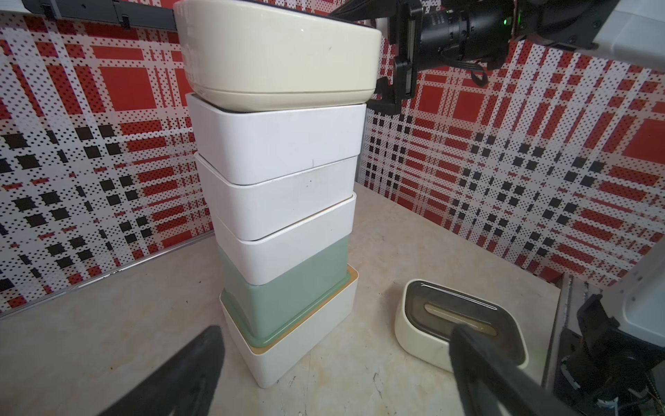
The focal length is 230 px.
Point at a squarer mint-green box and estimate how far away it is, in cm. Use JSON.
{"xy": [288, 305], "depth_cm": 32.5}
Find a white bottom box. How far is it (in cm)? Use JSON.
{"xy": [305, 345], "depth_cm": 38.5}
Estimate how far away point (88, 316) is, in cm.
42.9
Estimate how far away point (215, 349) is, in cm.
9.1
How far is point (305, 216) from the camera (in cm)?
27.9
